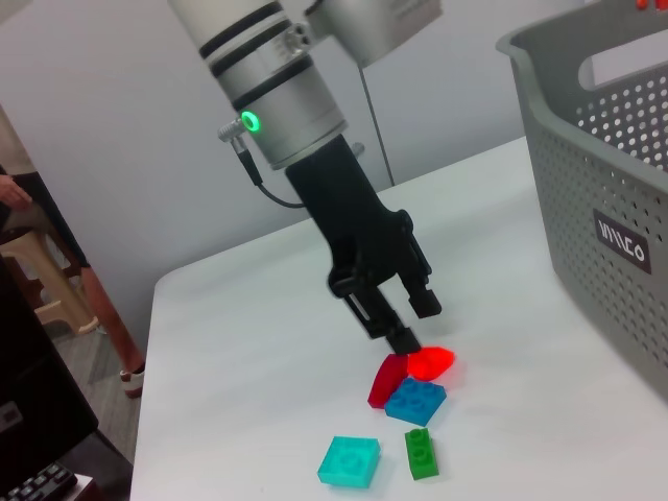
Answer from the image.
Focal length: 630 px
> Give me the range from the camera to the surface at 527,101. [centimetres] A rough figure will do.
41 centimetres
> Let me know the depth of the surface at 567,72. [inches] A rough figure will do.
19 inches
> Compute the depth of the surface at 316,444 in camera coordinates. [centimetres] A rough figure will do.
44 centimetres
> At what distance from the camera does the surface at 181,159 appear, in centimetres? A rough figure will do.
75 centimetres
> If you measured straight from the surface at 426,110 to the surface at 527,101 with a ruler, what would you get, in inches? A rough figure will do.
16 inches
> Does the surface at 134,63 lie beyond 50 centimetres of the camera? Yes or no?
Yes
